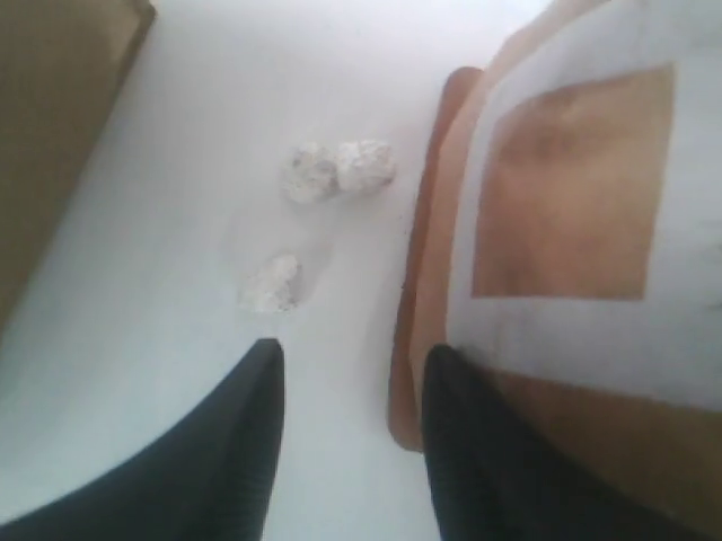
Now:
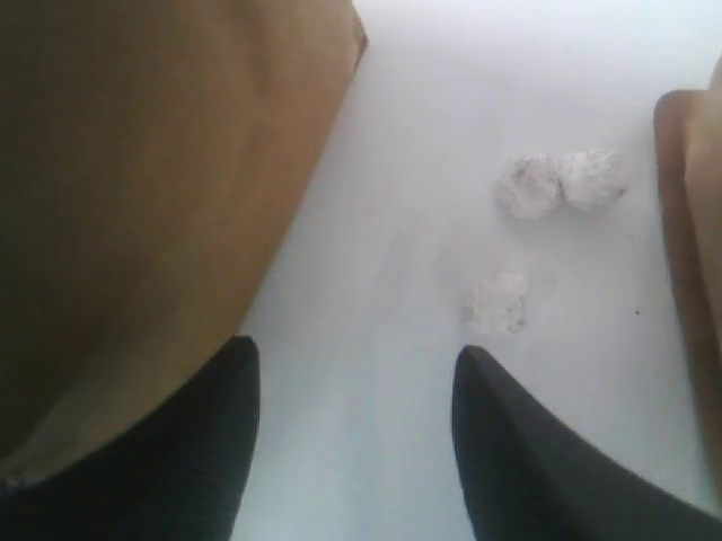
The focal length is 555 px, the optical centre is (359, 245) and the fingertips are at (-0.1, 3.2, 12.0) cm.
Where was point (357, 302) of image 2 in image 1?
[139, 290]
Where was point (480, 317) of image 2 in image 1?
[251, 299]
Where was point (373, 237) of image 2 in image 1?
[158, 222]
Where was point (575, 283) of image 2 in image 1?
[342, 264]
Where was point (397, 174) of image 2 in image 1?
[183, 157]
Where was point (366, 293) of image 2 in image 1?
[148, 280]
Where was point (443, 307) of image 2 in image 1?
[222, 290]
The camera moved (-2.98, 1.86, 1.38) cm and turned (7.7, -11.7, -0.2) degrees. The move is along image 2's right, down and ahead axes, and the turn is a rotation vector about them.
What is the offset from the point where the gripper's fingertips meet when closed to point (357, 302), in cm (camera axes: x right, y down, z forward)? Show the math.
In image 1: (139, 290)
Lens distortion: small
Corrected for the turn = (139, 290) rotated by (-7.7, 11.7, 0.2) degrees = (259, 361)
Shift in x = 259 - 357 = -98 px
Pixels from centre = 259 - 359 = -100 px
Depth = (focal length * move right - pixels from centre * move ahead) / shift = (555 * (-2.98) - (-100) * 1.38) / (-98) = (-1653.9 - (-138)) / (-98) = -1515.9 / (-98) = 15.5 cm
Right of the camera = (x - centre x) * depth / focal length = (357 - 359) * 15.5 / 555 = -0.1 cm
Down from the camera = (y - centre y) * depth / focal length = (302 - 245) * 15.5 / 555 = 1.6 cm
From the fingertips = (right, down, depth) - fingertips = (-0.1, 1.6, 15.5) - (-0.1, 3.2, 12.0) = (0.0, -1.6, 3.5) cm
Between the fingers? no
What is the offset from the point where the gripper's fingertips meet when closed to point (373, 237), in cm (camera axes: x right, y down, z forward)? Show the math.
In image 1: (158, 222)
Lens distortion: small
Corrected for the turn = (158, 222) rotated by (-7.7, 11.7, 0.2) degrees = (279, 296)
Shift in x = 279 - 373 = -94 px
Pixels from centre = 279 - 359 = -80 px
Depth = (focal length * move right - pixels from centre * move ahead) / shift = (555 * (-2.98) - (-80) * 1.38) / (-94) = (-1653.9 - (-110.4)) / (-94) = -1543.5 / (-94) = 16.4 cm
Right of the camera = (x - centre x) * depth / focal length = (373 - 359) * 16.4 / 555 = 0.4 cm
Down from the camera = (y - centre y) * depth / focal length = (237 - 245) * 16.4 / 555 = -0.2 cm
From the fingertips = (right, down, depth) - fingertips = (0.4, -0.2, 16.4) - (-0.1, 3.2, 12.0) = (0.5, -3.4, 4.4) cm
Between the fingers? no
